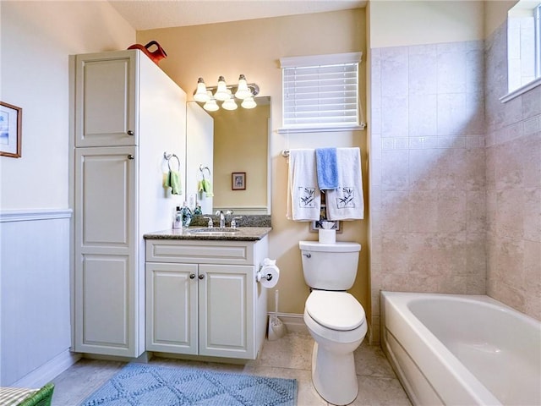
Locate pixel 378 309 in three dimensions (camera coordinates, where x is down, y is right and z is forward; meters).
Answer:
(0.78, 0.79, 1.85)

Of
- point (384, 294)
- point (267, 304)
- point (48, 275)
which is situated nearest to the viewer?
point (48, 275)

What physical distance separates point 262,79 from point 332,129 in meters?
0.74

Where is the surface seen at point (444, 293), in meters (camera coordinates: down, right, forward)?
(0.65, 1.24, 1.78)

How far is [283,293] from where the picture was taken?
2.11 metres

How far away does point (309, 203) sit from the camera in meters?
1.96

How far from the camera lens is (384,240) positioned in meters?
1.85

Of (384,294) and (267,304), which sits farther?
(267,304)

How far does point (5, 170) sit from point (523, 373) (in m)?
2.80

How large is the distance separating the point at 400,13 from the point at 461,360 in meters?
2.34

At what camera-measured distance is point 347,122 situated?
2047mm

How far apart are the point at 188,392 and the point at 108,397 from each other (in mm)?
414

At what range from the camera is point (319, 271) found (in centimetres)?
186

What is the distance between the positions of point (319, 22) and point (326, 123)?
2.74ft

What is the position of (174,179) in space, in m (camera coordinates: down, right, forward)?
(-0.17, -0.70, 1.83)

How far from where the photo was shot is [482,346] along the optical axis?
4.93ft

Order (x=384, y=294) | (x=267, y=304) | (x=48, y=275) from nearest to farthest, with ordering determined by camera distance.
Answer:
(x=48, y=275), (x=384, y=294), (x=267, y=304)

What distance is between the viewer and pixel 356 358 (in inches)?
67.8

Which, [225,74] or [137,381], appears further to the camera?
[225,74]

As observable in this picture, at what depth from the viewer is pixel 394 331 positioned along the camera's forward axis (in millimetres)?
1555

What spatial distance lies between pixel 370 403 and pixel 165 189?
185 centimetres

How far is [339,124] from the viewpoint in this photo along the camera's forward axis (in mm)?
2029

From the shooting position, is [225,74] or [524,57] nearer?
[524,57]
